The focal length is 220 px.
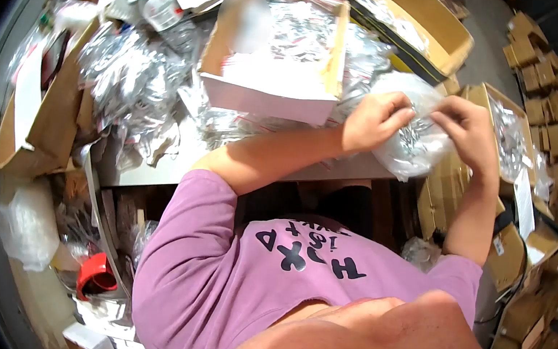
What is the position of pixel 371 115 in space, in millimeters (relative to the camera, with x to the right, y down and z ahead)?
(116, -77, 260)

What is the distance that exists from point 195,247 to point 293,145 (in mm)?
187

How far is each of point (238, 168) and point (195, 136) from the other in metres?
0.158

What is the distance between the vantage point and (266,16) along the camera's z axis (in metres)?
0.280

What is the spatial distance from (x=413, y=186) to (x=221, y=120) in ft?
1.880

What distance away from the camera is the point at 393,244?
0.723 metres

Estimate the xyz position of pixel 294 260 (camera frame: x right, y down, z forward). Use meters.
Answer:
(0.018, 0.109, 0.267)

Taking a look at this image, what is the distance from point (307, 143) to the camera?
31.2 centimetres

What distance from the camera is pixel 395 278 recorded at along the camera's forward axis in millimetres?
237

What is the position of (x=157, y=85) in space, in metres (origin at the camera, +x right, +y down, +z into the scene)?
(-0.234, -0.166, 0.352)

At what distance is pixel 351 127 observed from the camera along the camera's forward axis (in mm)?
280

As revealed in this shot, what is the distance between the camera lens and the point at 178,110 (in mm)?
396

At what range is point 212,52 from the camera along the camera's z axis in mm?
234

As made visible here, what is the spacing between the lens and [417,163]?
306 millimetres

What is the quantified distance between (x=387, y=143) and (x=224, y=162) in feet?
0.819

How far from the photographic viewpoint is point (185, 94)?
37.0 cm
